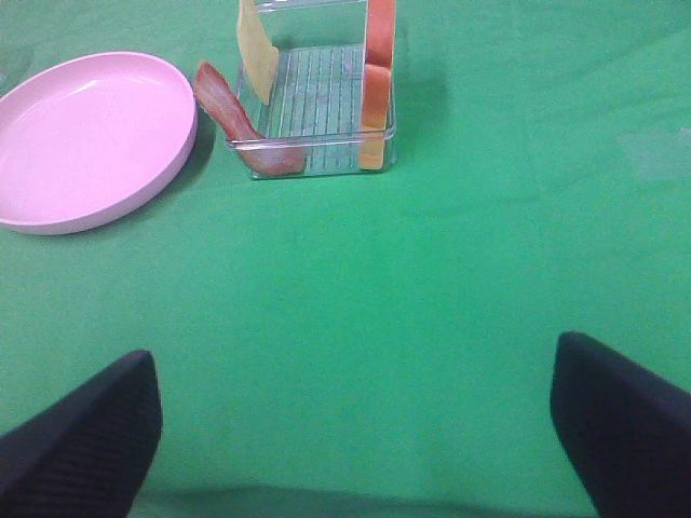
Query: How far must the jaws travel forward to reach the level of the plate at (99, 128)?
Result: 0.392 m.
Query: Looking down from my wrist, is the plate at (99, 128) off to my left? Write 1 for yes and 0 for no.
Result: 1
